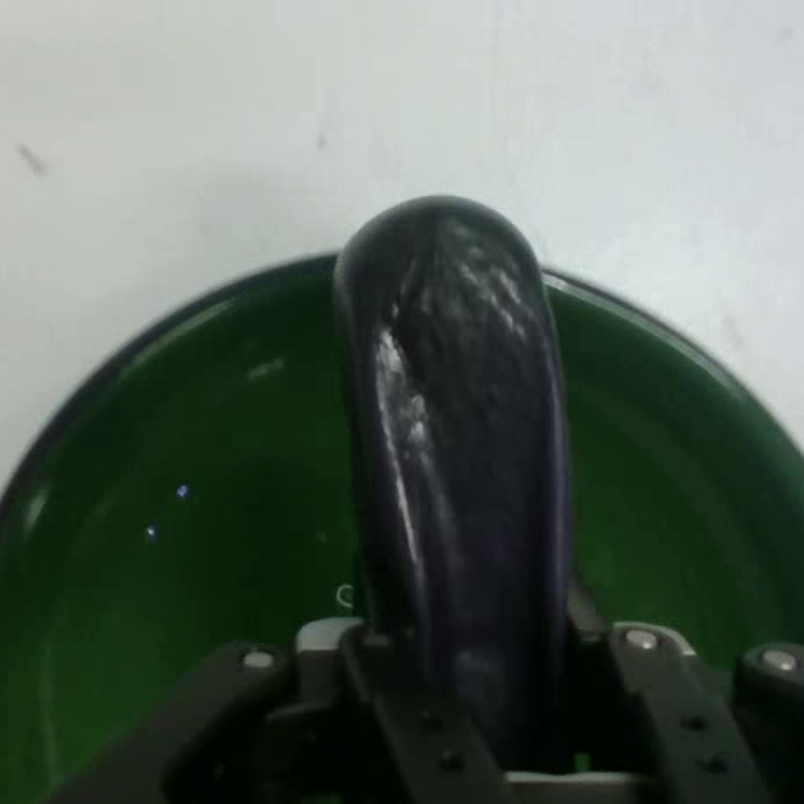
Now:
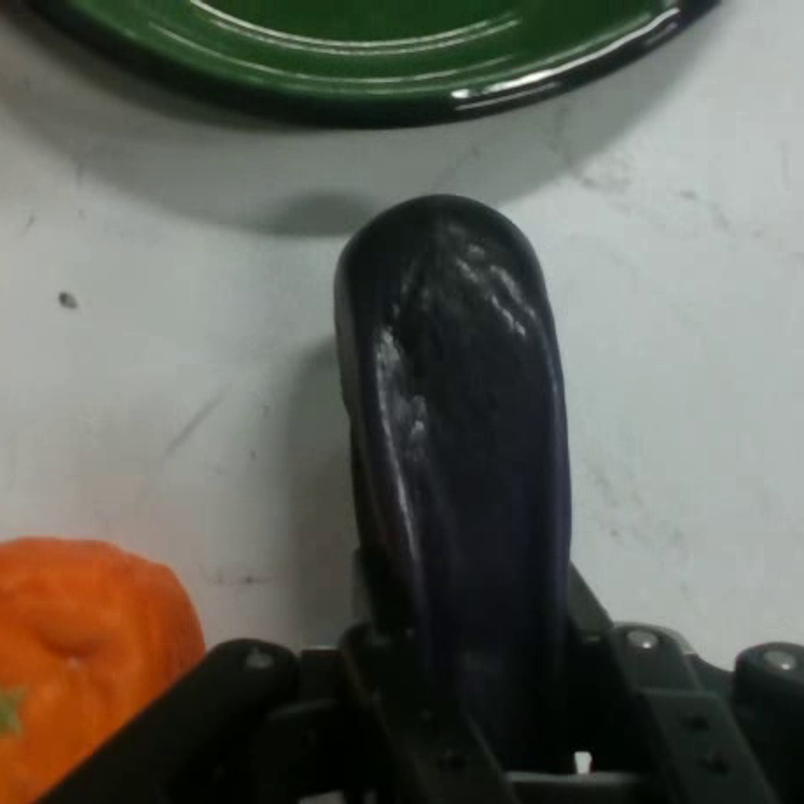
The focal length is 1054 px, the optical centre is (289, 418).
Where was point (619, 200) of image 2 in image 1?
out of view
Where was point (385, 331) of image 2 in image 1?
moved
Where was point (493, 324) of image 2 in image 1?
moved
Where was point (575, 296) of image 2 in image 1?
out of view
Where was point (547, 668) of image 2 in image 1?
moved
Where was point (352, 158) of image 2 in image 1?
out of view
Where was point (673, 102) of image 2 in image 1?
out of view
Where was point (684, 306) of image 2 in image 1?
out of view
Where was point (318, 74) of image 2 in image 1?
out of view
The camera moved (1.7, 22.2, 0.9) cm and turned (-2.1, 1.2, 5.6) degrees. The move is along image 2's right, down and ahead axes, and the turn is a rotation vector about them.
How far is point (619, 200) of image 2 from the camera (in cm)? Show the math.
Match in image 1: out of view, so can't triangulate
Depth ≈ 25.1 cm
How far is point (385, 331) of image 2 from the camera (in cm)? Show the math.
Match in image 1: it moved, so can't triangulate
Depth ≈ 16.2 cm
